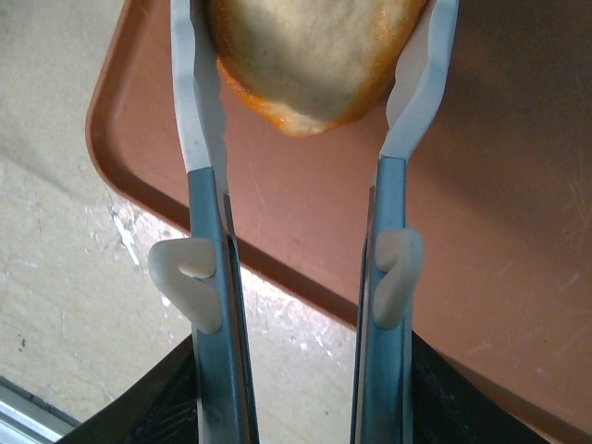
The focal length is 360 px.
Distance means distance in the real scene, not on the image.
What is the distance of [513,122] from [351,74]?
10.2 cm

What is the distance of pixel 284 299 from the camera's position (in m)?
0.21

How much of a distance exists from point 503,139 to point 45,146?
0.815ft

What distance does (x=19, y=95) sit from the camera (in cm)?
20.5

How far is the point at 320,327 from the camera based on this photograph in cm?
21.2

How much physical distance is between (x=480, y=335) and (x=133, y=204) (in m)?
0.21

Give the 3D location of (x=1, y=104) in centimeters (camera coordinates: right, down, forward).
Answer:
(-17.1, -6.7, 20.8)

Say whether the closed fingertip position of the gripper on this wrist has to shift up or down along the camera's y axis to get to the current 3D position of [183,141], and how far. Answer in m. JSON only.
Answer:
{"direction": "up", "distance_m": 0.051}

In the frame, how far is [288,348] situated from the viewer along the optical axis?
0.718 ft

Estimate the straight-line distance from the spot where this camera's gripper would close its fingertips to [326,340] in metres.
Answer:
0.12

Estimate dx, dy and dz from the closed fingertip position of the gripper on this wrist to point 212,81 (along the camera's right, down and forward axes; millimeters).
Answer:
(-24, -70, 3)

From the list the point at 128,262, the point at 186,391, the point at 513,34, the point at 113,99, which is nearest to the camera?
the point at 186,391

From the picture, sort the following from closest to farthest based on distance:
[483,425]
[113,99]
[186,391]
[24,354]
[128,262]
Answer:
[483,425] < [186,391] < [113,99] < [128,262] < [24,354]

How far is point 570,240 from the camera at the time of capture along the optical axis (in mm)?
177

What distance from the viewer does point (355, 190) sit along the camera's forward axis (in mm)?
187

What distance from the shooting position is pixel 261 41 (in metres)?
0.11

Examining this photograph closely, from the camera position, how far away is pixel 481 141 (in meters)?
0.17

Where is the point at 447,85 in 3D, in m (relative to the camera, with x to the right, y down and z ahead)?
(0.071, -0.063, 0.168)

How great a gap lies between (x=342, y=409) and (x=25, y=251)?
0.23m

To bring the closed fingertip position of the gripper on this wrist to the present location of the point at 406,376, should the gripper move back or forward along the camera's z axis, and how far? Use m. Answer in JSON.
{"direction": "back", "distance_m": 0.022}

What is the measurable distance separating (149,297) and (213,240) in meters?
0.17

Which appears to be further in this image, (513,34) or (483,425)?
(513,34)

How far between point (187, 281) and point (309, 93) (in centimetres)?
7.2

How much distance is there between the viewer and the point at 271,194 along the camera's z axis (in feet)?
0.64

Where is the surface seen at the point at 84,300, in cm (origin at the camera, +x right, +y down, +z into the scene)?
(-13.7, 5.2, 23.3)

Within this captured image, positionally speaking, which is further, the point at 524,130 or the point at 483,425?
the point at 524,130

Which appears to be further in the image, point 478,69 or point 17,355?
point 17,355
